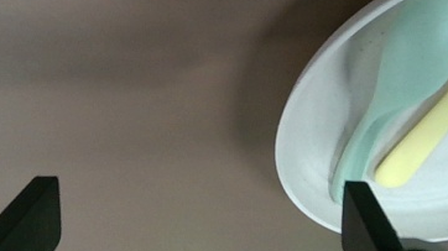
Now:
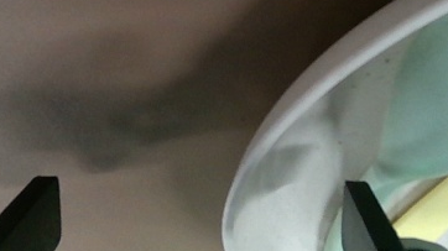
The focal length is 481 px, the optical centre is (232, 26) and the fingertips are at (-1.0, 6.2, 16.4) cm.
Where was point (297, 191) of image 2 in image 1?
[318, 129]
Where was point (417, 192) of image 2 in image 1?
[399, 134]
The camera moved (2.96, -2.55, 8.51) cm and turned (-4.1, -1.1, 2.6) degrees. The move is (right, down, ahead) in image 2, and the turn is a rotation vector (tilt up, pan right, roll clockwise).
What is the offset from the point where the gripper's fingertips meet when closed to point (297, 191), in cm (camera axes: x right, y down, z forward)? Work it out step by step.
Match in image 1: (318, 129)
Lens distortion: small
With the camera's turn undone = (318, 129) rotated by (4.1, 1.1, -2.6) degrees = (330, 90)
Disparity in y = 90 − 191 = -101 px
Pixels from centre = 90 − 26 = 64 px
Depth = (focal length × move down − pixels from centre × move ahead) ÷ disparity = (481 × (-2.55) − 64 × 8.51) ÷ (-101) = (-1226.55 − 544.64) ÷ (-101) = -1771.19 ÷ (-101) = 17.5 cm
Right of the camera = (x − centre x) × depth ÷ focal length = (297 − 232) × 17.5 ÷ 481 = 2.4 cm
Down from the camera = (y − centre y) × depth ÷ focal length = (191 − 26) × 17.5 ÷ 481 = 6.0 cm
Offset = (right, down, depth) − fingertips = (2.4, 6.0, 17.5) − (-1.0, 6.2, 16.4) = (3.4, -0.2, 1.1) cm
Is that point where the fingertips would close? maybe
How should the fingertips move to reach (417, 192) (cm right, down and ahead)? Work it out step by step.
Match in image 1: (399, 134)
Lens distortion: small
With the camera's turn undone = (399, 134) rotated by (4.1, 1.1, -2.6) degrees = (411, 91)
Disparity in y = 91 − 192 = -101 px
Pixels from centre = 91 − 26 = 65 px
Depth = (focal length × move down − pixels from centre × move ahead) ÷ disparity = (481 × (-2.55) − 65 × 8.51) ÷ (-101) = (-1226.55 − 553.15) ÷ (-101) = -1779.7 ÷ (-101) = 17.6 cm
Right of the camera = (x − centre x) × depth ÷ focal length = (417 − 232) × 17.6 ÷ 481 = 6.8 cm
Down from the camera = (y − centre y) × depth ÷ focal length = (192 − 26) × 17.6 ÷ 481 = 6.1 cm
Offset = (right, down, depth) − fingertips = (6.8, 6.1, 17.6) − (-1.0, 6.2, 16.4) = (7.8, -0.1, 1.2) cm
Is that point where the fingertips would close? no
